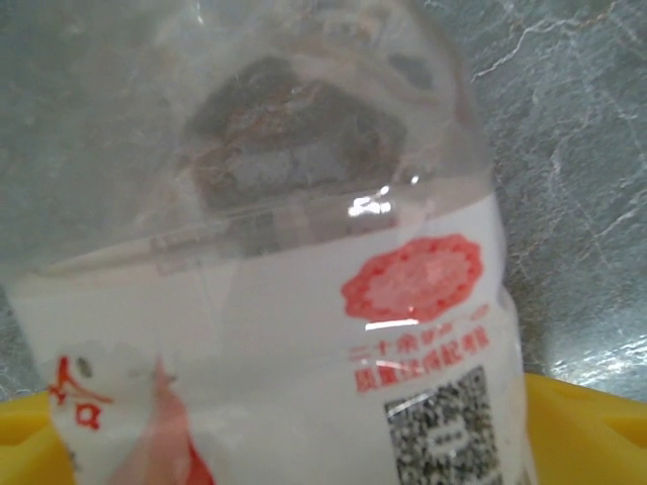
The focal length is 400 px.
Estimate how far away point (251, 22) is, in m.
0.09
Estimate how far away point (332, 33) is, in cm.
8.7
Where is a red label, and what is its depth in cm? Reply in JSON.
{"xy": [417, 282], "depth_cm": 6.0}
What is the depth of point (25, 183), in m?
0.10
